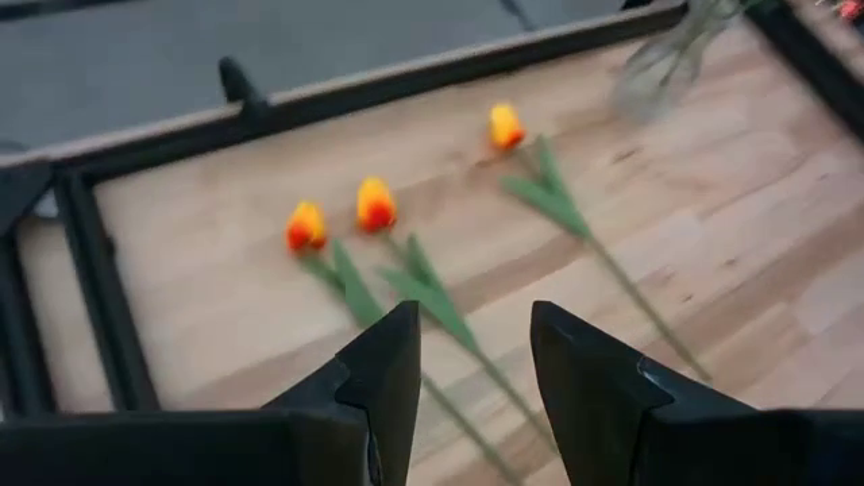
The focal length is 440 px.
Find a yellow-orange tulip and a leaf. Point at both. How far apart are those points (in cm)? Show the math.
Yellow-orange tulip: pixel (375, 204), depth ≈ 36.7 cm
Leaf: pixel (412, 289), depth ≈ 36.6 cm
Gap in the image plane ≈ 7.7 cm
Depth gap = 36.7 - 36.6 = 0.1 cm
Distance = sqrt(gap in the image plane^2 + depth gap^2) = sqrt(7.7^2 + 0.1^2) = 7.7 cm
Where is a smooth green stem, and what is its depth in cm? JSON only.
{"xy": [475, 438], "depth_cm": 33.7}
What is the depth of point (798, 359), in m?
0.43
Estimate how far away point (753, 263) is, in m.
0.46
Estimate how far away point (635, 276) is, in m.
0.42
